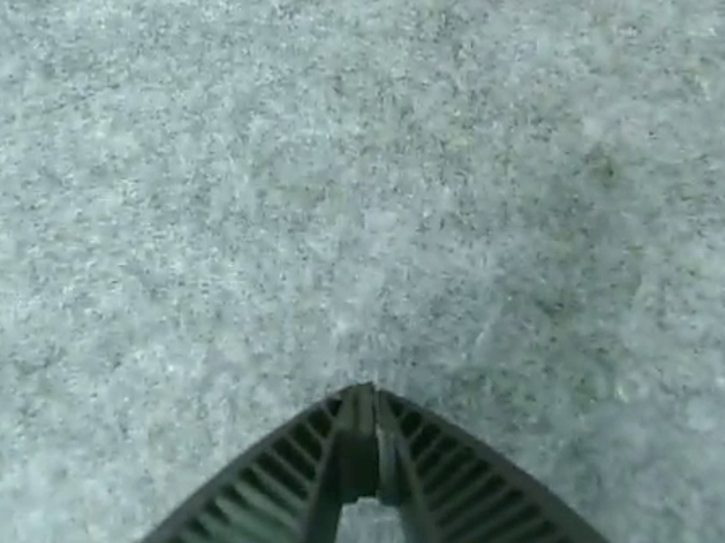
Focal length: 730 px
Judging by depth only, is pixel 711,304 nearer to the viewer than pixel 452,440?
no
What's the range from the camera to pixel 478,228? Tell me briefly.
Close to 17.7cm.
How far does pixel 159,382 sit from pixel 452,440? Tell me briefly.
7.9cm
How far is pixel 254,378 from me, looking through this camera? Answer in a sentence.
The depth is 16.5cm.
how far away is pixel 206,126 from the camera in this shot
Tell me briefly.
About 18.9cm from the camera.
